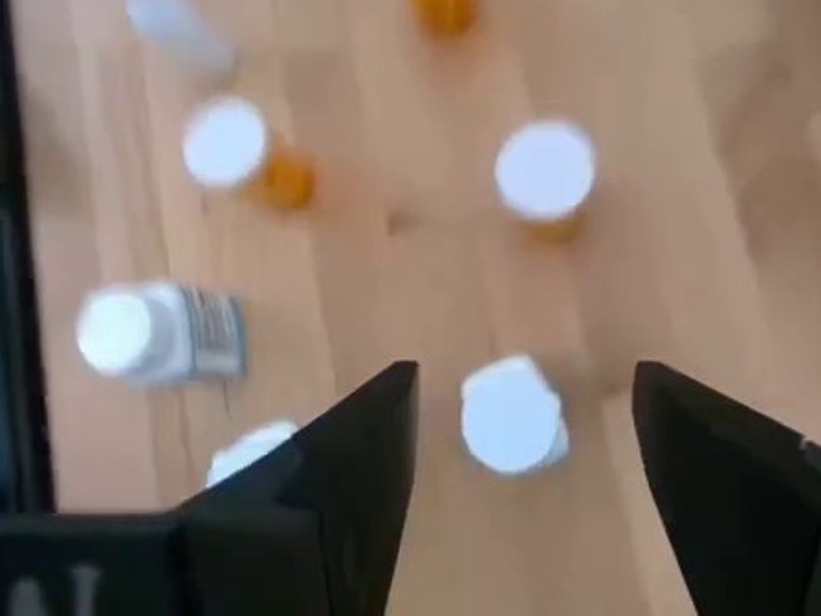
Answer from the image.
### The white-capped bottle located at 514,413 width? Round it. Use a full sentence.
From the image, the width of the white-capped bottle located at 514,413 is estimated at 4 cm.

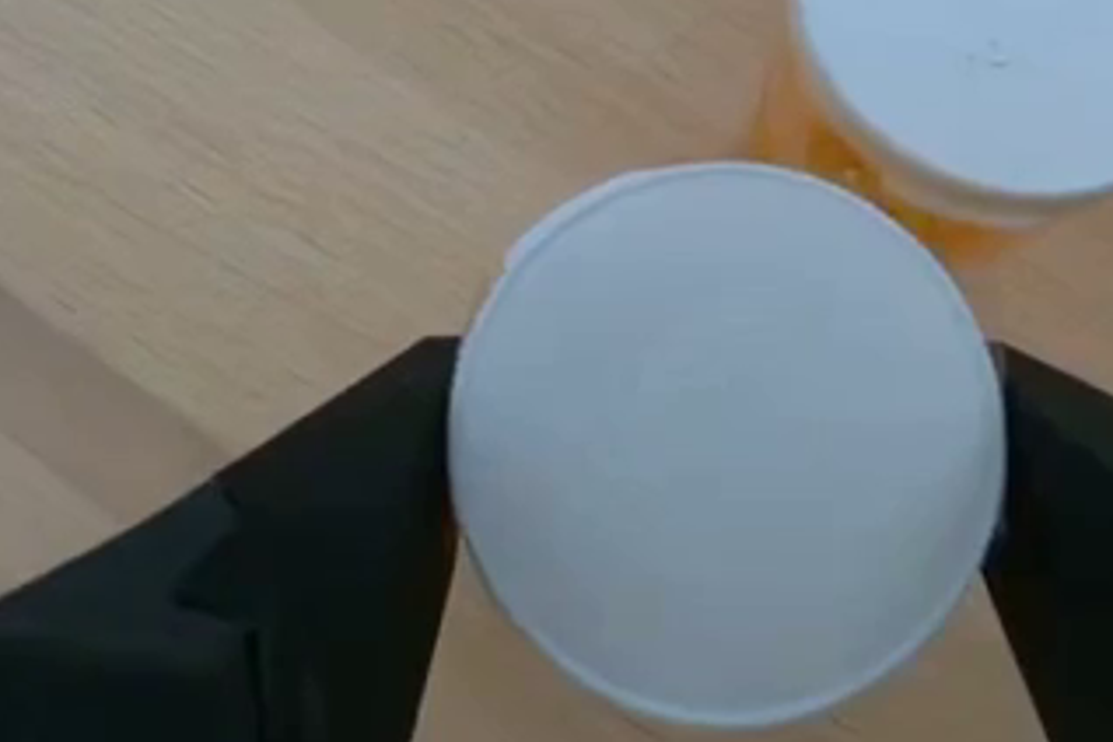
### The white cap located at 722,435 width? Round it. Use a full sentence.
From the image, the width of the white cap located at 722,435 is estimated at 4 cm.

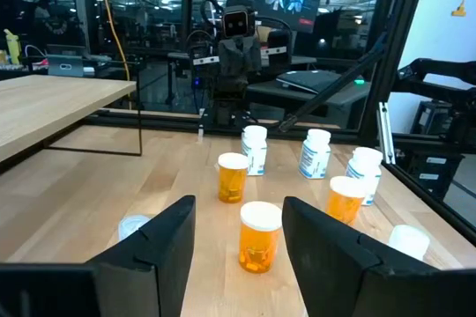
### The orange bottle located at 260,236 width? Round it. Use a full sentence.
From the image, the width of the orange bottle located at 260,236 is estimated at 4 cm.

